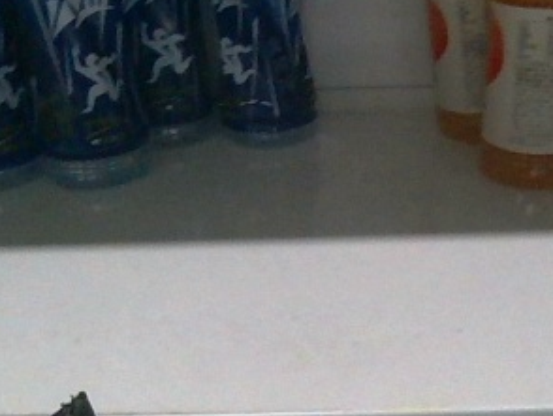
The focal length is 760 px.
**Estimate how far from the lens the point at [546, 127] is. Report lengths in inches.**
Close to 16.4 in.

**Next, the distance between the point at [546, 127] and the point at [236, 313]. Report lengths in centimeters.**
Just about 20.7 cm.

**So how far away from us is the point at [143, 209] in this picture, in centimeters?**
The point at [143, 209] sits about 44.9 cm away.

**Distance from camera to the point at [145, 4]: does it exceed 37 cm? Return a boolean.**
true

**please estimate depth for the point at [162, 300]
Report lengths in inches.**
Close to 14.1 in.

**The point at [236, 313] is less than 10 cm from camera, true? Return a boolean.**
false

